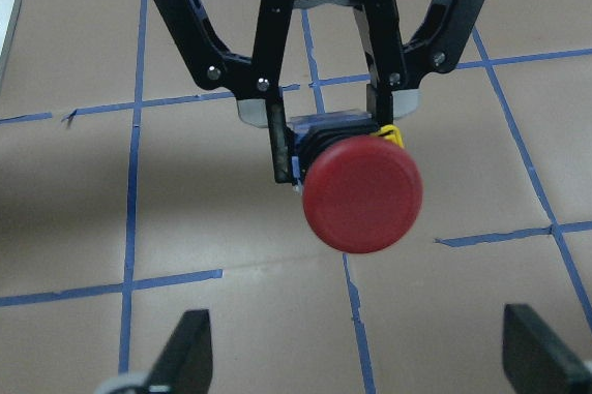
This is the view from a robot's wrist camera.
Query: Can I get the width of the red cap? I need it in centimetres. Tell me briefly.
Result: Somewhere near 4.5 cm.
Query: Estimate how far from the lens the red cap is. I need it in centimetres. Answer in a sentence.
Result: It's about 18.2 cm away.
